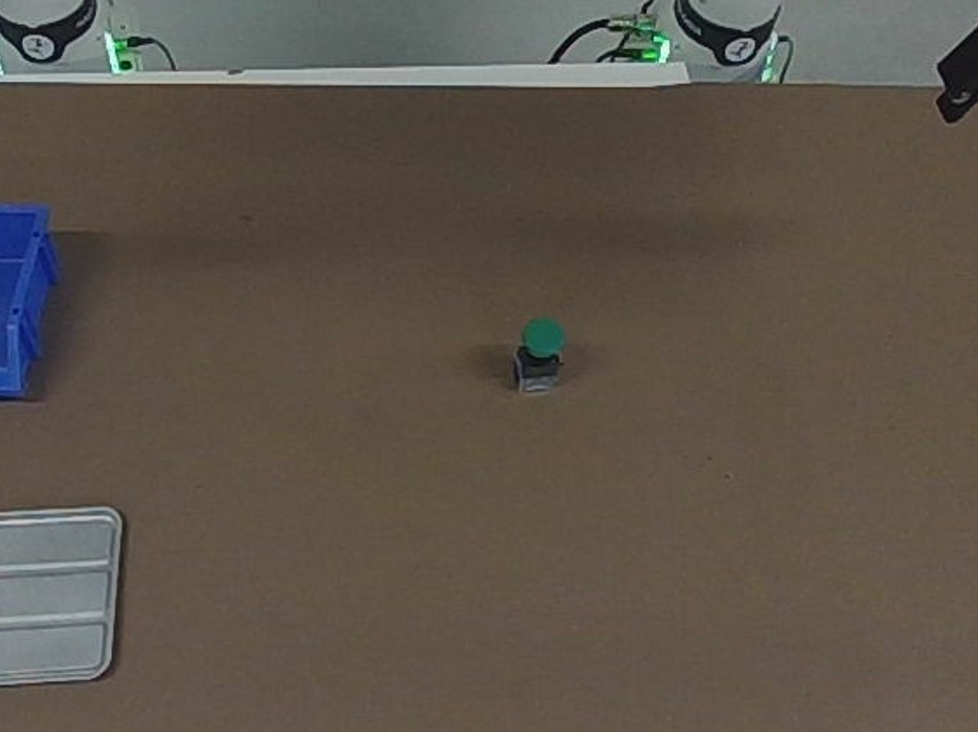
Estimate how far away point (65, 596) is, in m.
0.883
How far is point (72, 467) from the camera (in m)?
0.954
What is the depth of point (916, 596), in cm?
89.6
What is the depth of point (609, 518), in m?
0.937
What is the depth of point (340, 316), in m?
1.053
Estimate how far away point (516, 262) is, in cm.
109.6
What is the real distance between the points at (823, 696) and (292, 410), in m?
0.502
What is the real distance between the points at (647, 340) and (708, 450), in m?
0.126
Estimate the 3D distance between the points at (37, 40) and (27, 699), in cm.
76.9
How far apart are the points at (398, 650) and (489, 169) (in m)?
0.532
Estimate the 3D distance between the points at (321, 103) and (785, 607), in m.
0.709
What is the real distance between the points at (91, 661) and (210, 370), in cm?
28.2
